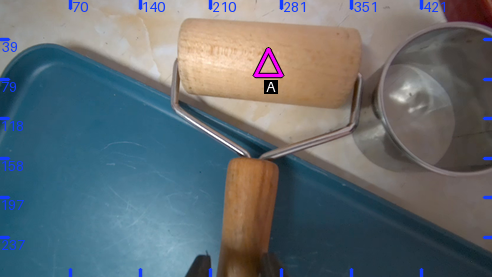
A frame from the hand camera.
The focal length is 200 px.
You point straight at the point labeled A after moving 1.8 centimeters to the right and 8.3 centimeters up.
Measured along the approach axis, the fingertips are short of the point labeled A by 5.3 centimeters.
